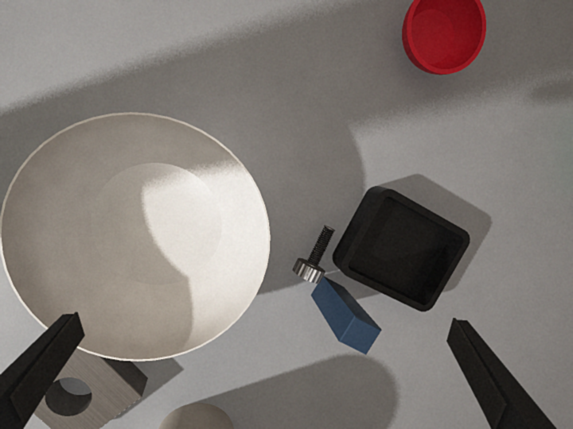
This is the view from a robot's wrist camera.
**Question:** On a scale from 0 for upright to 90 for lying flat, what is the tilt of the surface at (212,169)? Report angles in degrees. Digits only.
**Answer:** 46

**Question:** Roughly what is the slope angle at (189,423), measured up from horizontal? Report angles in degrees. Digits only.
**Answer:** 81

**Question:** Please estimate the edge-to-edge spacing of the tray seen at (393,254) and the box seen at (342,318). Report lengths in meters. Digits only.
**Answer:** 0.012

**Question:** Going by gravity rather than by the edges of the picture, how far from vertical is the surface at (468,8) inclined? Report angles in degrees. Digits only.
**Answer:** 14

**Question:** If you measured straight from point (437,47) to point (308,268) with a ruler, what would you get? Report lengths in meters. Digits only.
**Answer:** 0.196

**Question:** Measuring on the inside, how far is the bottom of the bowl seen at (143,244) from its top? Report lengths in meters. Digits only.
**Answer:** 0.053

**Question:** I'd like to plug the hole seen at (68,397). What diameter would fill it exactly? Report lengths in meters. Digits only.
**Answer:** 0.031

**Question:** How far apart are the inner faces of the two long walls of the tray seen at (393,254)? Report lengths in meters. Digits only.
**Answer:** 0.063

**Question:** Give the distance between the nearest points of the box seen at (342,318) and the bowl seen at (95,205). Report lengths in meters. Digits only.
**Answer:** 0.057

